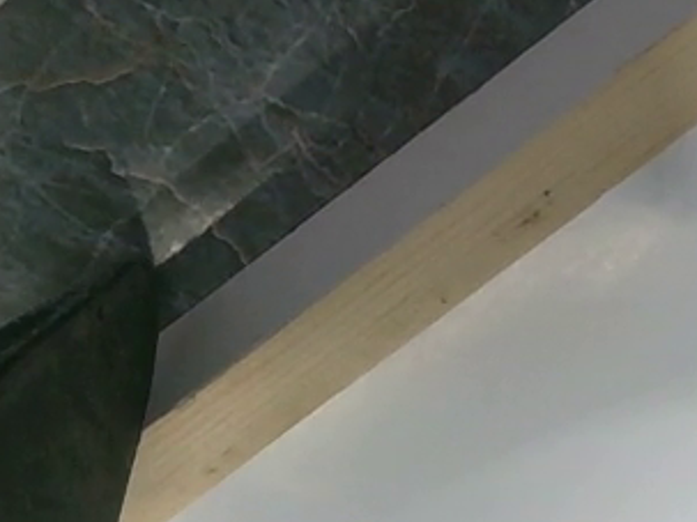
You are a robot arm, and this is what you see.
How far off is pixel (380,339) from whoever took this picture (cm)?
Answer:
14.4cm
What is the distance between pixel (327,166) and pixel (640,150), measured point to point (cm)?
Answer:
4.6cm
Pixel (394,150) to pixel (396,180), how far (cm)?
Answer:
0.7cm
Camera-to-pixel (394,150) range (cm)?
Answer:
15.1cm
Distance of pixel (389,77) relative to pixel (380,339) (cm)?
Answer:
3.8cm
